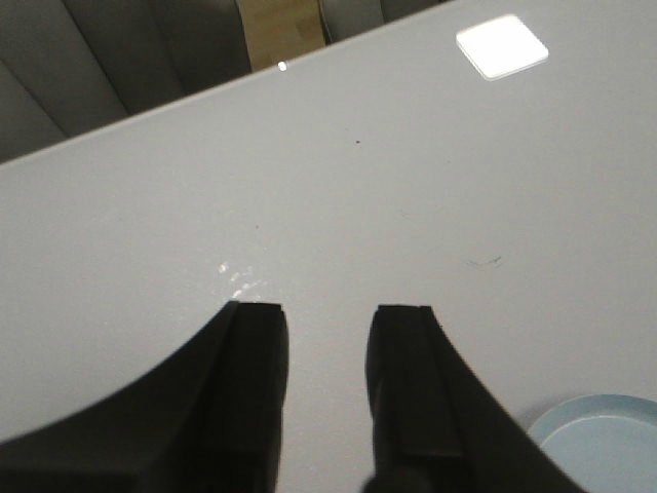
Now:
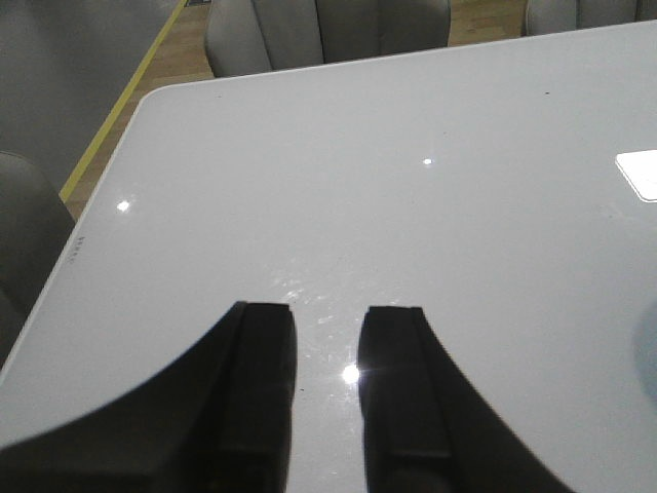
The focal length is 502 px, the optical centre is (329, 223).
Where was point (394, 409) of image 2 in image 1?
on the gripper
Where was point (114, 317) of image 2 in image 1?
out of view
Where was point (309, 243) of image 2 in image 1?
hidden
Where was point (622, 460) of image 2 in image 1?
out of view
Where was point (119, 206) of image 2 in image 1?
out of view
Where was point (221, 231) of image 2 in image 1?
hidden
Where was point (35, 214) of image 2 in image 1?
out of view
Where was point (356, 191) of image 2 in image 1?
hidden
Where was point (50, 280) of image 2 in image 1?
out of view
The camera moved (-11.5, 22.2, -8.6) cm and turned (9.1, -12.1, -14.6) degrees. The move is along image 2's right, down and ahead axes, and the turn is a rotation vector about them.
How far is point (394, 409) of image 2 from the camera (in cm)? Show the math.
In image 1: it moves with the camera, so can't triangulate
Depth ≈ 7.9 cm
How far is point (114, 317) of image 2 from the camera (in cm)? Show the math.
In image 1: out of view, so can't triangulate
Depth ≈ 50.9 cm
